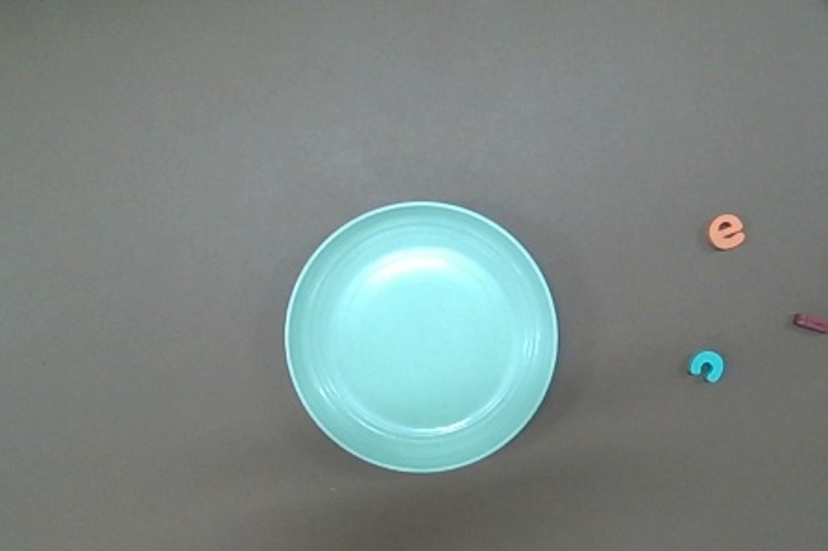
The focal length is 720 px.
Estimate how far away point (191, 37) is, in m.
0.515
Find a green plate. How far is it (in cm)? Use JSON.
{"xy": [422, 335], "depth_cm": 53.8}
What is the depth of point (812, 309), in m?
0.539
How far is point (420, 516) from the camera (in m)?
0.561
